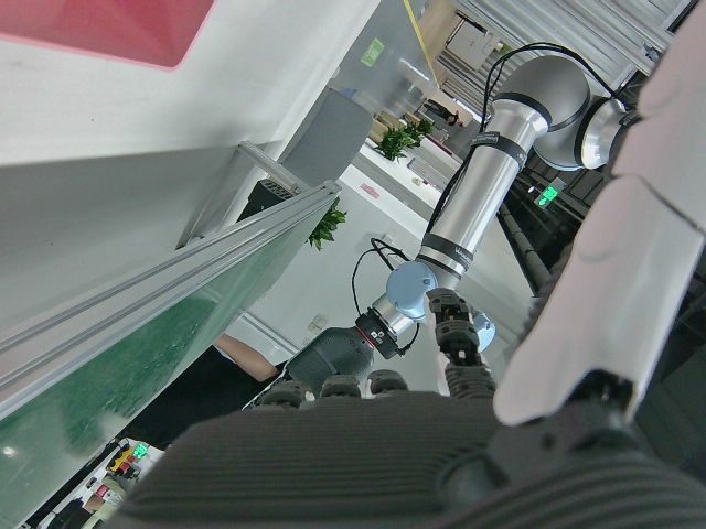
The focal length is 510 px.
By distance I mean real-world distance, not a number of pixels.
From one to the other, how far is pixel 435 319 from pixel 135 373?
40.4cm

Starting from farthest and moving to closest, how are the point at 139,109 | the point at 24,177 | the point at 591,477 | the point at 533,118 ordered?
the point at 533,118 → the point at 139,109 → the point at 24,177 → the point at 591,477

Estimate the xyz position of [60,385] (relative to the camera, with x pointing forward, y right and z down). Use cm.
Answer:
(33.5, -19.3, 7.7)

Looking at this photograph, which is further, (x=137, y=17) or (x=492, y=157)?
(x=492, y=157)

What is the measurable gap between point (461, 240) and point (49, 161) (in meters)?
0.512

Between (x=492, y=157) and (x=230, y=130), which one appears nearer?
(x=492, y=157)

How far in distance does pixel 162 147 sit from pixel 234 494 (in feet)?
2.325

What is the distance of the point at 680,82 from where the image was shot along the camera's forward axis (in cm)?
8.4

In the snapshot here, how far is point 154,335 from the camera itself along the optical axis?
1.594 ft

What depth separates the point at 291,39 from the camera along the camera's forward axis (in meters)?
0.863

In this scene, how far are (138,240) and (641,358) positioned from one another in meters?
0.880

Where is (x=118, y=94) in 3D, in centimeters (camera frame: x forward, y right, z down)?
(54.3, -25.1, -18.5)

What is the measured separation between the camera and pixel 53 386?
326 mm

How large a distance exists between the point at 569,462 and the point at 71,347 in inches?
13.47

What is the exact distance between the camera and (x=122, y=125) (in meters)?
0.591

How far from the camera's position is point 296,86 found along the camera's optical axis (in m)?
1.054

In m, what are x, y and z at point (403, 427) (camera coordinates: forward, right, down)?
(0.095, 0.009, 0.030)

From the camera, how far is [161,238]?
0.948 meters

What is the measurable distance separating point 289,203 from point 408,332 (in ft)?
0.976

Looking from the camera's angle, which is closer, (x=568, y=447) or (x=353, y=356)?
(x=568, y=447)

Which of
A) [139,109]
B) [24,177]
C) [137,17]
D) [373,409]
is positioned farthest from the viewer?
[139,109]

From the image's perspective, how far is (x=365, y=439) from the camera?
92mm

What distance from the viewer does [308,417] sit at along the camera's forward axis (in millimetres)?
100
